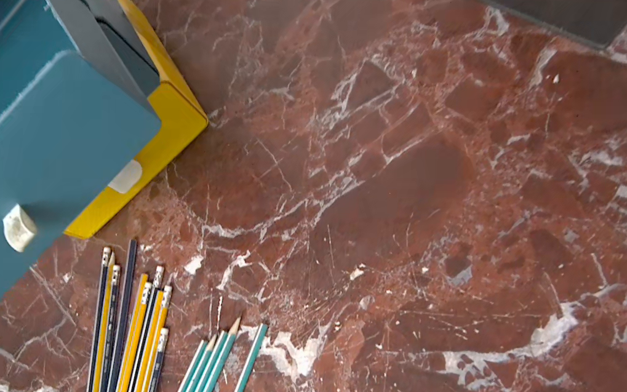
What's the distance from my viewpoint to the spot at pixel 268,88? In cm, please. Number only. 42.3
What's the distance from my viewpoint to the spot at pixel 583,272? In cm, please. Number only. 27.5
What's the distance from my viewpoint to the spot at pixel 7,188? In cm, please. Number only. 20.8
